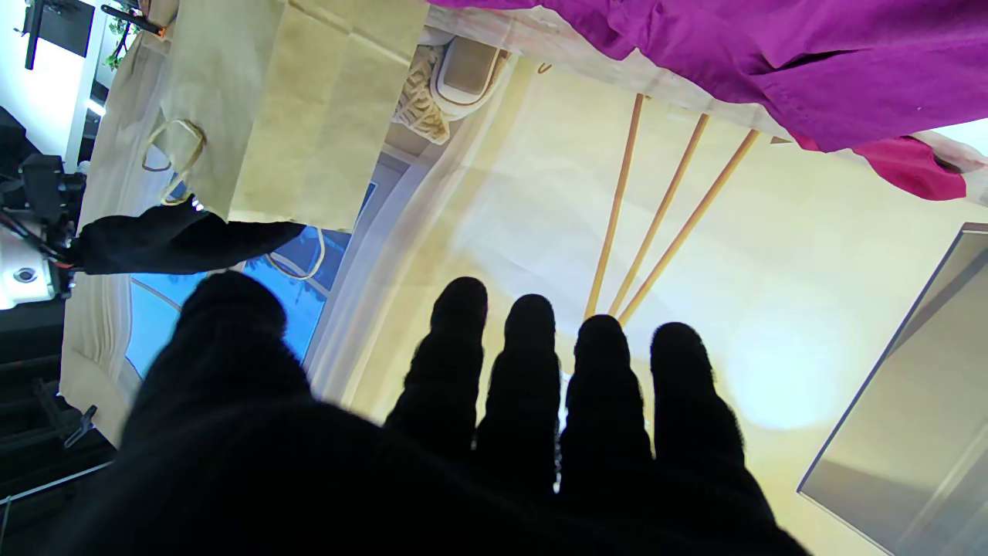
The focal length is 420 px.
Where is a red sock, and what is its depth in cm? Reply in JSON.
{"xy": [911, 165], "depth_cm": 36.5}
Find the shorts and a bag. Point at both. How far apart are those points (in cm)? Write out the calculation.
Shorts: at (741, 70), depth: about 32.2 cm
Bag: at (293, 109), depth: about 30.2 cm
Gap in the image plane: about 33.6 cm
Depth gap = 32.2 - 30.2 = 2.0 cm
Straight-line distance = sqrt(gap in the image plane^2 + depth gap^2) = sqrt(33.6^2 + 2.0^2) = 33.7 cm
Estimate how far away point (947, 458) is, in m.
0.45
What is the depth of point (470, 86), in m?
0.71
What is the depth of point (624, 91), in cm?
62.9
